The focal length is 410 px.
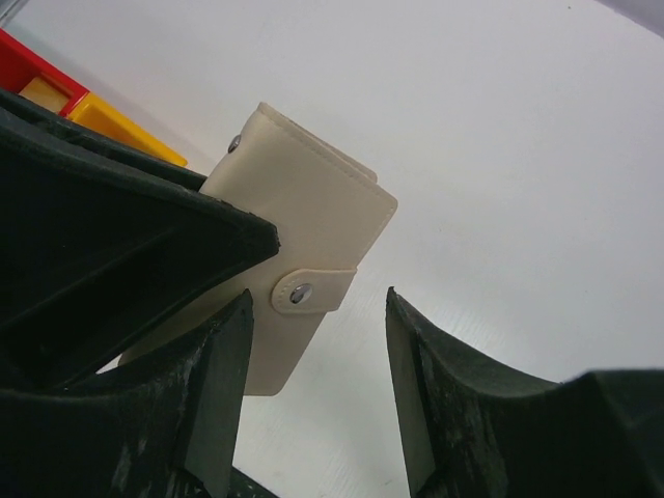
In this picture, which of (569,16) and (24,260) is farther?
(569,16)

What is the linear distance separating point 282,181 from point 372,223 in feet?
0.159

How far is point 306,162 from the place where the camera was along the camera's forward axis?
0.446ft

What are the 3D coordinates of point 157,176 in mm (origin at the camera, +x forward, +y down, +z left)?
(113, -21, 50)

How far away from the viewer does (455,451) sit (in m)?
0.068

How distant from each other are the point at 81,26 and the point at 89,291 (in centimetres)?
52.9

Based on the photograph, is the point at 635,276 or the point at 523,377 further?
the point at 635,276

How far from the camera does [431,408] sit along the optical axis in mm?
81

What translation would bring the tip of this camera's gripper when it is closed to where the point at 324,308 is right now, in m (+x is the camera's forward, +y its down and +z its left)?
(0.026, 0.005, -0.002)

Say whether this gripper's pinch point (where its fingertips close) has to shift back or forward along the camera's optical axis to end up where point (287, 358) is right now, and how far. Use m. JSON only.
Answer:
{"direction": "forward", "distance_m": 0.028}

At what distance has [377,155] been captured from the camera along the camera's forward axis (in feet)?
1.544

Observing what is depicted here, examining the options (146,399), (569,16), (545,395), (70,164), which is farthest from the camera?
(569,16)

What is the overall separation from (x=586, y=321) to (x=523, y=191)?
160 millimetres

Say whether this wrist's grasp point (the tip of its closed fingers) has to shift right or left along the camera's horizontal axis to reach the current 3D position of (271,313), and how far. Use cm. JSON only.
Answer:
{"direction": "left", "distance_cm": 1.9}

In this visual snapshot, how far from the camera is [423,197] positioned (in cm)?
46.4

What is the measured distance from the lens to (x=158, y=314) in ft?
0.391

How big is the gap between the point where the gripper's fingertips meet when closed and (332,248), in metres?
0.025

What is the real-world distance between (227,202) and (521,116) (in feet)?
1.526

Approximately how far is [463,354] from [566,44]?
0.569 m

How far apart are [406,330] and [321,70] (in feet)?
1.475

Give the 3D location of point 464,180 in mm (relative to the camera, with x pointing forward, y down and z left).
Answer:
(470, -82, -150)

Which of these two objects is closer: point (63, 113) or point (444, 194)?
point (63, 113)

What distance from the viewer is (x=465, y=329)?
439mm

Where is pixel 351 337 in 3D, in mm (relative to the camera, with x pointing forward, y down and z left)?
(433, 92, -17)

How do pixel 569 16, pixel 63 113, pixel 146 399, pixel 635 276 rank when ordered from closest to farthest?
pixel 146 399, pixel 63 113, pixel 635 276, pixel 569 16

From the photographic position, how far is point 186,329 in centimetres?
14.0

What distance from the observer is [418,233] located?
1.496 feet
